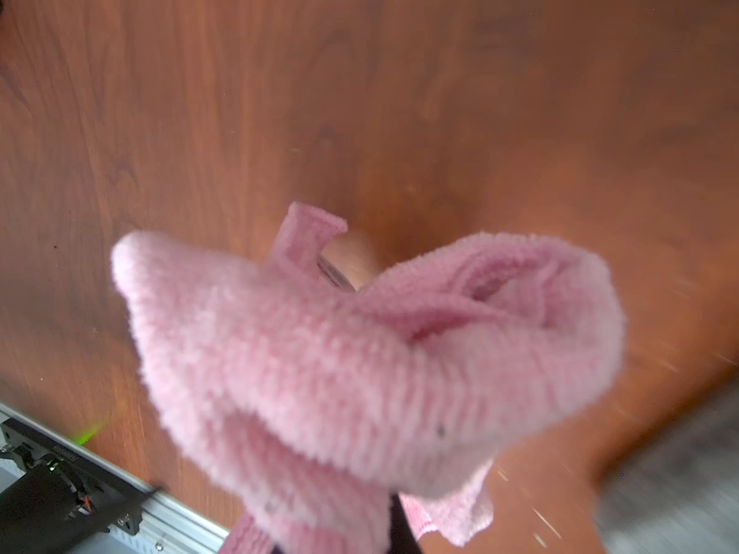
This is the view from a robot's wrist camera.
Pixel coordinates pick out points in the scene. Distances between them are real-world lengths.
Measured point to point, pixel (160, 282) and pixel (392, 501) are 63 mm apart.
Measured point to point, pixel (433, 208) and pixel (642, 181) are 78 mm apart.
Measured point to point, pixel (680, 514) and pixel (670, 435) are 30 mm apart.
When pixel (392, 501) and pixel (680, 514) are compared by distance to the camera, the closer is pixel (392, 501).
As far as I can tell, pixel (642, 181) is 123 mm from the camera.
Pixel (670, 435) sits 145 mm from the camera.
